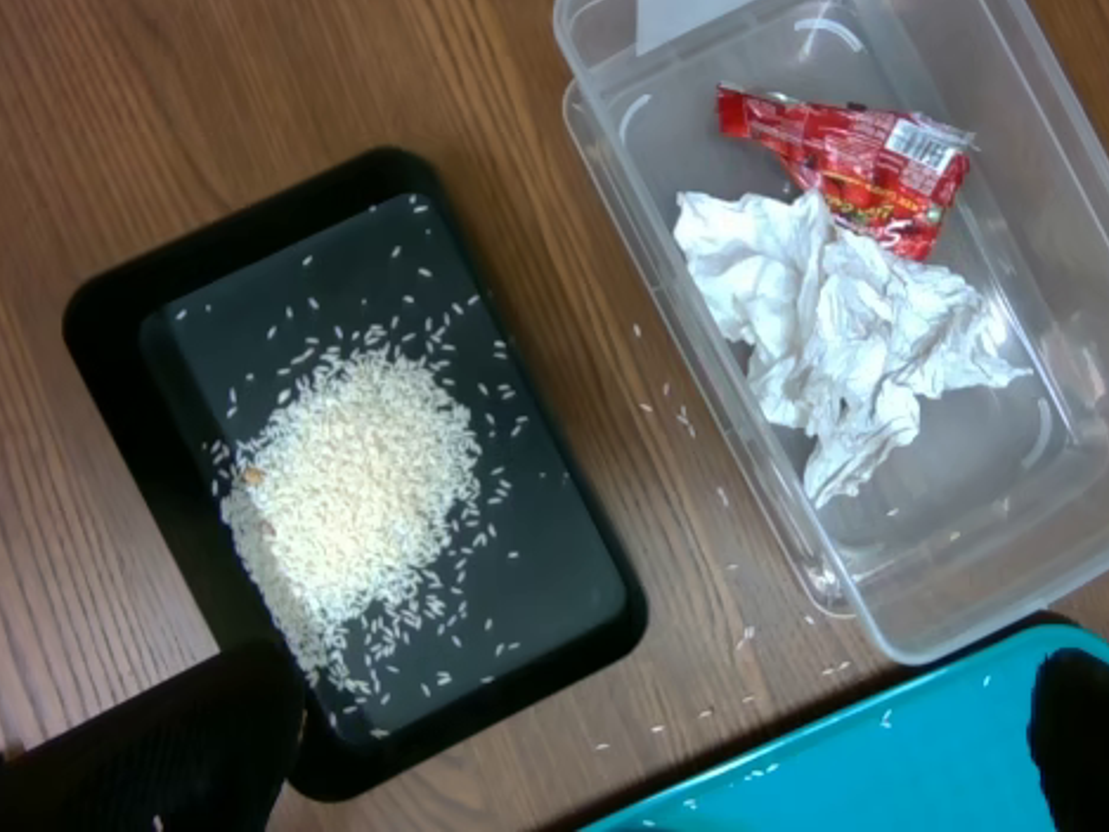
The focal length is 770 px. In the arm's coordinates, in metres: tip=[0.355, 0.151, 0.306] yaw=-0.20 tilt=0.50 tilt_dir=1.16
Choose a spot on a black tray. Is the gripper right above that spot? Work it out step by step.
Black tray: pixel (171, 320)
Spot straight below the gripper: (598, 494)
Error right in the image ≈ -0.218 m
Error up in the image ≈ 0.087 m
Image right, in the arm's axes = (cos(yaw), sin(yaw)) = (cos(-0.20), sin(-0.20)) = (0.980, -0.199)
Image up, in the arm's axes = (-sin(yaw), cos(yaw)) = (0.199, 0.980)
Move = error right * image right + error up * image up = -0.218 * (0.980, -0.199) + 0.087 * (0.199, 0.980) = (-0.196, 0.129) m
Goal = tip + move = (0.355, 0.151) + (-0.196, 0.129) = (0.159, 0.280) m
Length of the move = sqrt((-0.196)^2 + 0.129^2) = 0.235 m
Lined up (within 0.02 m)? 0.235 >= 0.02, so no
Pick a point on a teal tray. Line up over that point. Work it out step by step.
Teal tray: pixel (911, 762)
Spot straight below the gripper: (598, 494)
Error right in the image ≈ 0.171 m
Error up in the image ≈ -0.145 m
Image right, in the arm's axes = (cos(yaw), sin(yaw)) = (cos(-0.20), sin(-0.20)) = (0.980, -0.199)
Image up, in the arm's axes = (-sin(yaw), cos(yaw)) = (0.199, 0.980)
Move = error right * image right + error up * image up = 0.171 * (0.980, -0.199) + (-0.145) * (0.199, 0.980) = (0.139, -0.176) m
Goal = tip + move = (0.355, 0.151) + (0.139, -0.176) = (0.494, -0.025) m
Length of the move = sqrt(0.139^2 + (-0.176)^2) = 0.224 m
Lined up before moving (within 0.02 m)? 0.224 >= 0.02, so no
